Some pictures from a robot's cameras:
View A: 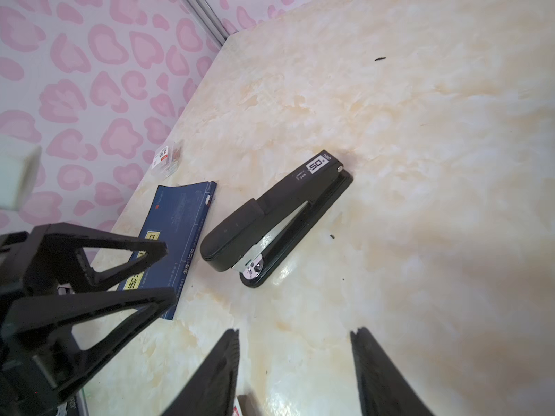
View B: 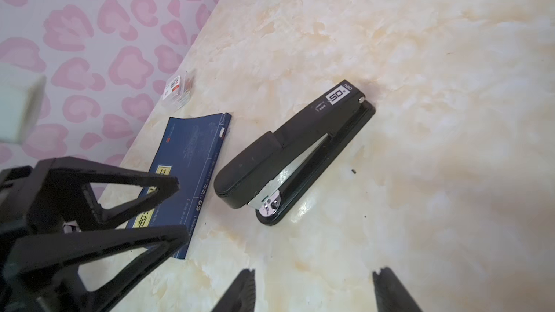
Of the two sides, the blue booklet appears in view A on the left.
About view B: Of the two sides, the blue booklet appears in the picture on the left.
